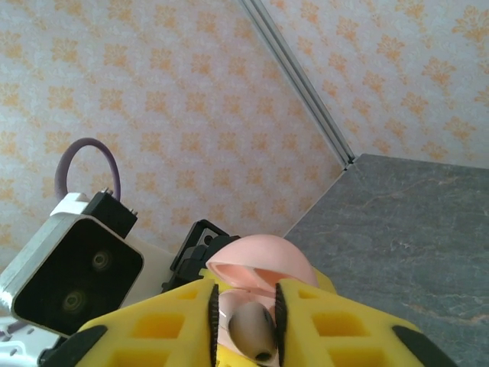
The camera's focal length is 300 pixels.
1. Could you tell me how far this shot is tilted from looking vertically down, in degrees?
67
